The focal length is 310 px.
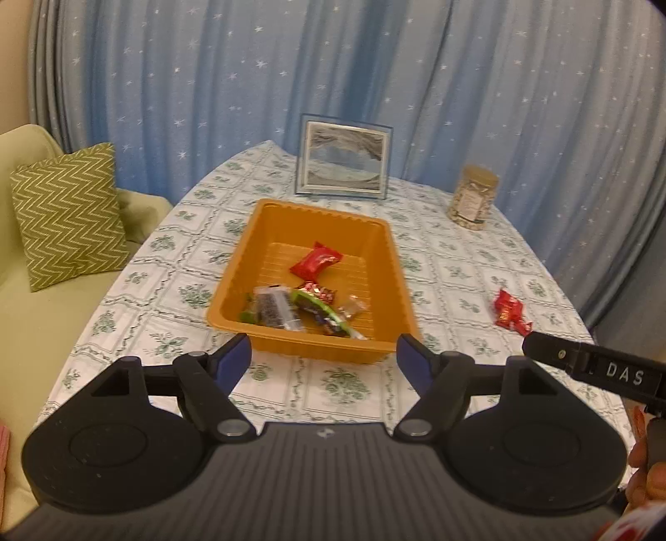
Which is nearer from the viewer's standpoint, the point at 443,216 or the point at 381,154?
the point at 381,154

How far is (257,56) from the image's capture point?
73.0cm

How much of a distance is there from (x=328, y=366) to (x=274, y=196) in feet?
1.319

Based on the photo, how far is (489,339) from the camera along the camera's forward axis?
40.2 centimetres

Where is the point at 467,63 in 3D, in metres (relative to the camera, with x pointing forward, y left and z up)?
(0.709, -0.421, 0.591)

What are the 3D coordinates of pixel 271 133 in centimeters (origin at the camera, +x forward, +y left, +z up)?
(86.6, 16.0, 39.0)

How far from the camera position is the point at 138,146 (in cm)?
92.7

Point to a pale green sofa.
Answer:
(38, 329)

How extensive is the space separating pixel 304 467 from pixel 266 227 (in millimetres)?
442

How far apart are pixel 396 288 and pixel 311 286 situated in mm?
110

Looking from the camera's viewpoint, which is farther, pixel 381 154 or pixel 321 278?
pixel 381 154

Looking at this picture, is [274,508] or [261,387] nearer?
[274,508]

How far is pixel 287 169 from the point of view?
0.756m

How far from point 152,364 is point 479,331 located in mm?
434

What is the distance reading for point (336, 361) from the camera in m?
0.332

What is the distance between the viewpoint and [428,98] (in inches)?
29.81

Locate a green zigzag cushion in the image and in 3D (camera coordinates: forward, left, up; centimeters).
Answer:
(67, 214), at (65.2, 73.7, 13.8)

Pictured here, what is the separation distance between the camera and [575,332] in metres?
0.439

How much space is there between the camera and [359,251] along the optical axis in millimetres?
504
